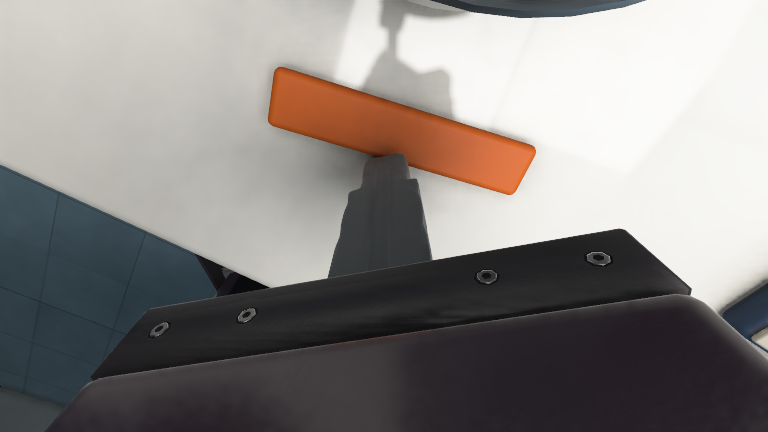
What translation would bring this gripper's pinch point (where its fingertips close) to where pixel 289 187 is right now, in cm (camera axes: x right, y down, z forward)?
(-5.8, 0.4, 1.9)

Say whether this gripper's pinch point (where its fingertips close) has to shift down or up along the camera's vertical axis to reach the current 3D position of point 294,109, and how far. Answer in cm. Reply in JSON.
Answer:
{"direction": "up", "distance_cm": 3.2}

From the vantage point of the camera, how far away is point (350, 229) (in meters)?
0.119

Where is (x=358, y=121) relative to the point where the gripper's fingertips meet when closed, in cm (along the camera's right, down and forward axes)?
(-1.6, -2.7, -0.9)

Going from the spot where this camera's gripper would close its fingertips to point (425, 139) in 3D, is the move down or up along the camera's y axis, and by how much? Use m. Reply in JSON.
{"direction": "up", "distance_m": 0.019}

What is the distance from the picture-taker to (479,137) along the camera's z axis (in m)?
0.178

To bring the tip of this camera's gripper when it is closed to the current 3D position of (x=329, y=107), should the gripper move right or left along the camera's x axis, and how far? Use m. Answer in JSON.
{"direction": "left", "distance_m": 0.030}

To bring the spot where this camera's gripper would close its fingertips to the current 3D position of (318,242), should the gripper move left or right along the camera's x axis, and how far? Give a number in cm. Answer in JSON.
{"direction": "left", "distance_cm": 4.4}

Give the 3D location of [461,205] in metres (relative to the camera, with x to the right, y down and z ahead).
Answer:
(0.046, -0.006, 0.207)

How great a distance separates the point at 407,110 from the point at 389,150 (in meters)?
0.022

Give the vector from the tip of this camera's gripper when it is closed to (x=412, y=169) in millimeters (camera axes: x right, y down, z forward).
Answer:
(13, -5, 11)

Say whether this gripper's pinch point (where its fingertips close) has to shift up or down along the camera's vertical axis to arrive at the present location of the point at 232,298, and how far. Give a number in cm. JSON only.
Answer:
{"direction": "down", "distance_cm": 4.0}

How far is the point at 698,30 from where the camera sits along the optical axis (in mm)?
160

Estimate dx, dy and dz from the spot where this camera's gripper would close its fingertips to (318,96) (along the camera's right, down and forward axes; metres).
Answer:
(-0.035, -0.038, -0.015)

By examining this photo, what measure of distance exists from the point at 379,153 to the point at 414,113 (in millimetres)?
27

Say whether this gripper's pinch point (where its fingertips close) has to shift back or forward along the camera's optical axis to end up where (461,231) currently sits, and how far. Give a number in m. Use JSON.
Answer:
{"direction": "forward", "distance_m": 0.031}

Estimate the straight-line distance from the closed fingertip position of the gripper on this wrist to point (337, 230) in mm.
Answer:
54

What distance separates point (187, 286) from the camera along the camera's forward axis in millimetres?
1412

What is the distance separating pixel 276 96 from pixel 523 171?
133mm

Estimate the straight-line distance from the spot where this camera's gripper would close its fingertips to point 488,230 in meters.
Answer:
0.075
